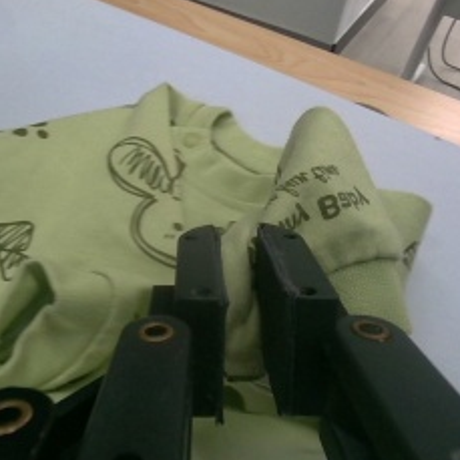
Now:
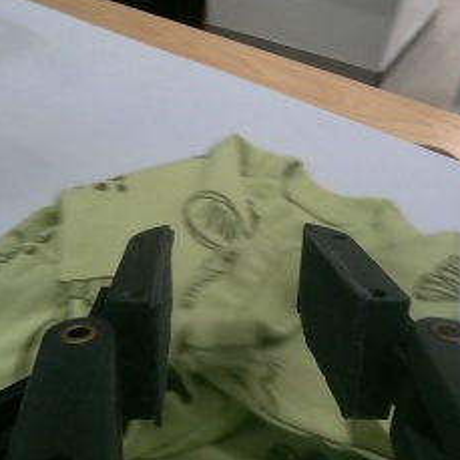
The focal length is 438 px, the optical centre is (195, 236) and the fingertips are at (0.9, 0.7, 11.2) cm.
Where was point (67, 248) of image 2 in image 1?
out of view
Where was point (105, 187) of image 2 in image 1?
[25, 133]
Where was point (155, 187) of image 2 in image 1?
[79, 134]
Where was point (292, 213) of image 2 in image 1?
[219, 162]
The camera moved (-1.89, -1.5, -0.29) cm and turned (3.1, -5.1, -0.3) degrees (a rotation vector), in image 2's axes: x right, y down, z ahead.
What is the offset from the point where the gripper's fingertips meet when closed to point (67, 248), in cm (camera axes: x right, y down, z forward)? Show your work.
Same point in image 1: out of view, so can't triangulate
Estimated depth ≈ 20.9 cm
Right of the camera = (x − centre x) × depth / focal length = (67 − 195) × 20.9 / 438 = -6.1 cm
Down from the camera = (y − centre y) × depth / focal length = (248 − 236) × 20.9 / 438 = 0.6 cm
From the fingertips = (right, down, depth) − fingertips = (-6.1, 0.6, 20.9) − (0.9, 0.7, 11.2) = (-7.0, -0.1, 9.7) cm
If I closed now, would that point be between the fingertips? no
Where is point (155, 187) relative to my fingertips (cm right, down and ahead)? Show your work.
Same point in image 1: (79, 134)
Lens distortion: small
Without the rotation = (79, 134) rotated by (-3.1, 5.1, 0.3) degrees = (121, 160)
Disparity in x = 121 − 155 = -34 px
Pixels from centre = 121 − 195 = -74 px
Depth = (focal length × move right − pixels from centre × move ahead) / disparity = (438 × (-1.89) − (-74) × (-0.29)) / (-34) = (-827.82 − 21.46) / (-34) = -849.28 / (-34) = 25.0 cm
Right of the camera = (x − centre x) × depth / focal length = (155 − 195) × 25.0 / 438 = -2.3 cm
Down from the camera = (y − centre y) × depth / focal length = (187 − 236) × 25.0 / 438 = -2.8 cm
From the fingertips = (right, down, depth) − fingertips = (-2.3, -2.8, 25.0) − (0.9, 0.7, 11.2) = (-3.2, -3.5, 13.8) cm
If I closed now, would that point be between the fingertips? no
